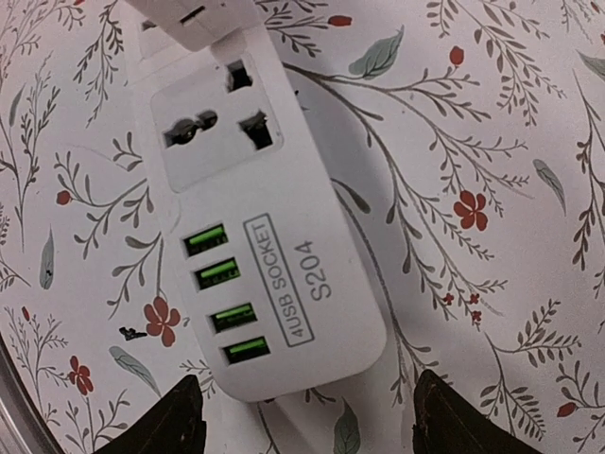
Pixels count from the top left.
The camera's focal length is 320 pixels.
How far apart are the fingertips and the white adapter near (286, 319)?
0.033 m
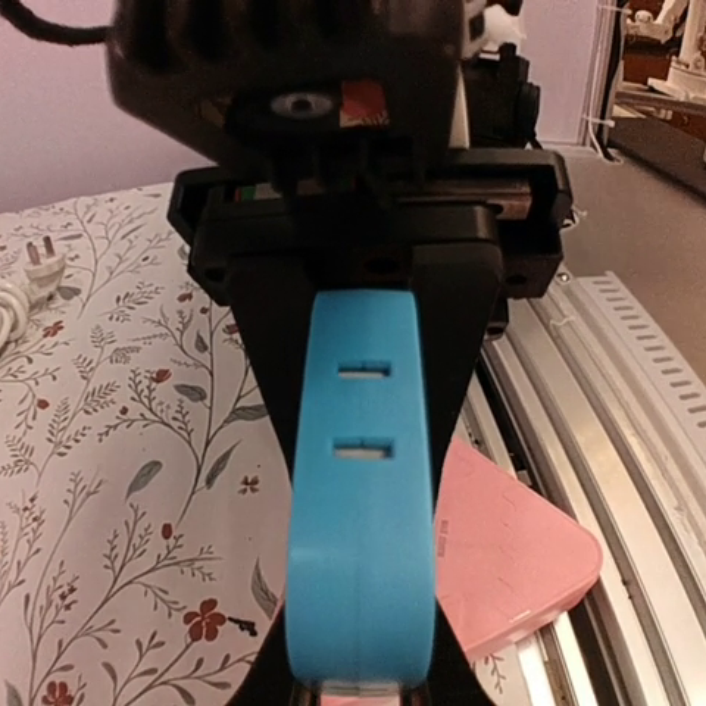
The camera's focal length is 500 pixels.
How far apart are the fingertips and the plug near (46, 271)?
0.351 m
